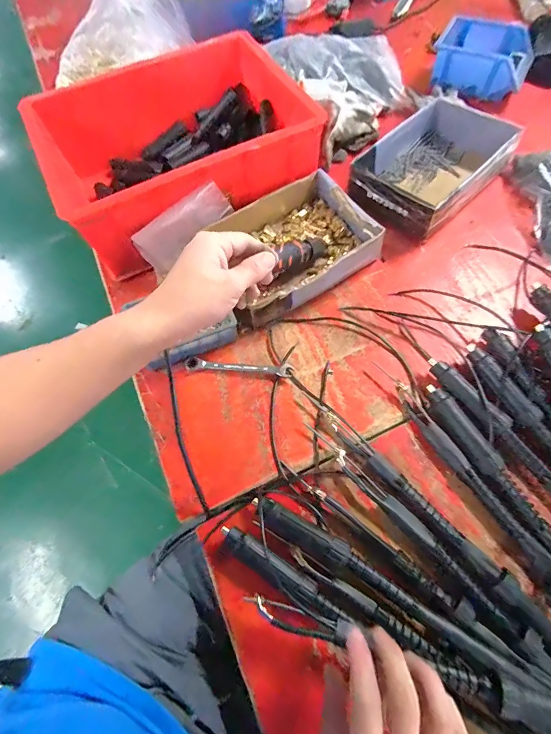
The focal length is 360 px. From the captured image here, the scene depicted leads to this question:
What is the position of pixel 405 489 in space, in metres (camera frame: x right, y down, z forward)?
(0.151, 0.141, 0.422)

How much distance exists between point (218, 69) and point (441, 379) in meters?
0.671

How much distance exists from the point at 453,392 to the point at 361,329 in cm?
15.4

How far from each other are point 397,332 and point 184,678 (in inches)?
20.01

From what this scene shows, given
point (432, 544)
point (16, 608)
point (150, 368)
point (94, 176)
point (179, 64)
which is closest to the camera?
point (432, 544)

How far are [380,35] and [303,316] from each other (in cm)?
79.7

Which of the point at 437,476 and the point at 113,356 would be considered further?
the point at 437,476

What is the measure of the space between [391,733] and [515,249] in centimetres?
63.7

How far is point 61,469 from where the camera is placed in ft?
4.602

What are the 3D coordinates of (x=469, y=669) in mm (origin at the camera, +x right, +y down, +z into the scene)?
(173, 271, 326)

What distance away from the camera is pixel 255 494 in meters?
0.448

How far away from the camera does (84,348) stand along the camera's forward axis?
31.3 cm

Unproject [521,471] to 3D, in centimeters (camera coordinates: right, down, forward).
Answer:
(28.9, 12.4, 42.9)

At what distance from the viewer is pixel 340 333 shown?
0.539m

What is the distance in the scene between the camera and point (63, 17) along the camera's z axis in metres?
1.115

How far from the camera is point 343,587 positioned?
1.270 ft

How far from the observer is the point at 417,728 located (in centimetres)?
26.5

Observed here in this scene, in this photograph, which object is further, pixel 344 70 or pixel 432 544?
pixel 344 70

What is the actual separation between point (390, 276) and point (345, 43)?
59.4cm

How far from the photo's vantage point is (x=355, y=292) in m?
0.568

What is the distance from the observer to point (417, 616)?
0.360 meters

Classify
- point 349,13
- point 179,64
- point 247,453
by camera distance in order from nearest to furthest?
point 247,453 → point 179,64 → point 349,13
